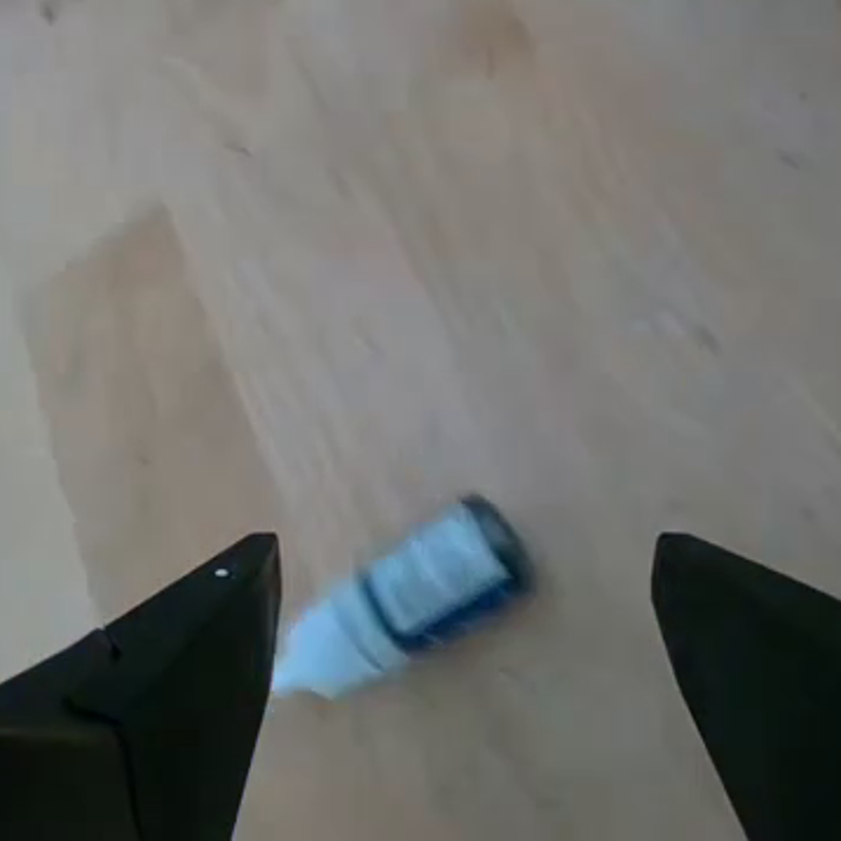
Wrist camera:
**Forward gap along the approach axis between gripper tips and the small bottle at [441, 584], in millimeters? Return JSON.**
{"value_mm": 8}

